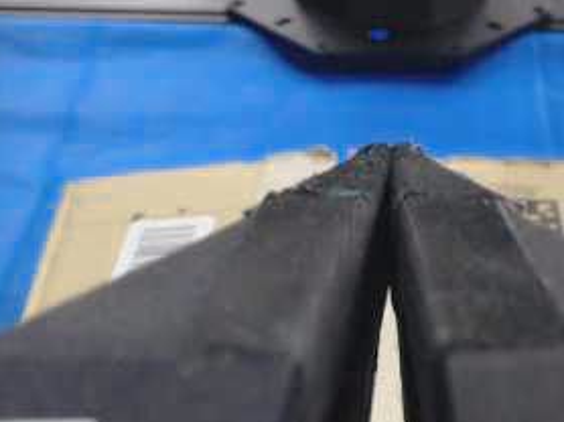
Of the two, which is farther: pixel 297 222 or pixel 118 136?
pixel 118 136

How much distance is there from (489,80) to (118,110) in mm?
217

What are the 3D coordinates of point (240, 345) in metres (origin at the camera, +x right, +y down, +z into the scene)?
(-0.002, 0.008, 0.078)

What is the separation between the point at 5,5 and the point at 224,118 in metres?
0.210

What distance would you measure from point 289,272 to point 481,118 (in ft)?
2.102

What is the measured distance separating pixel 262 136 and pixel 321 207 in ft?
1.964

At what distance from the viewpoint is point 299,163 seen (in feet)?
1.605

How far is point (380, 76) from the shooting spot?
76.3 cm

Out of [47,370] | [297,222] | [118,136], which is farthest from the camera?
[118,136]

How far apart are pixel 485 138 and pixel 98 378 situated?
0.647 meters

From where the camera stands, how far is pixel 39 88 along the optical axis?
0.767 metres

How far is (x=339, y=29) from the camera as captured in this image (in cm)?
77.6

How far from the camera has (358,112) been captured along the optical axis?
2.398 ft

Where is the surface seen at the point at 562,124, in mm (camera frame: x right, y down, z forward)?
(158, -48, 716)

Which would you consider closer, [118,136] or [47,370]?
[47,370]

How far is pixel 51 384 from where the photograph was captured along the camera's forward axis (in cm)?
7.4

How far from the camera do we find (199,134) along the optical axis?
0.720 m

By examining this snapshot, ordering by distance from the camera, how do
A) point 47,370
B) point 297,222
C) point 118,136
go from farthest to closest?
point 118,136 > point 297,222 > point 47,370

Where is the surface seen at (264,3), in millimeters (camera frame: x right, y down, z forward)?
(-11, -131, 809)

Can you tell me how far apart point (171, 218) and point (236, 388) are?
403mm

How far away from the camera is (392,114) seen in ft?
2.395

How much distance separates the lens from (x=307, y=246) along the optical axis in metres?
0.104
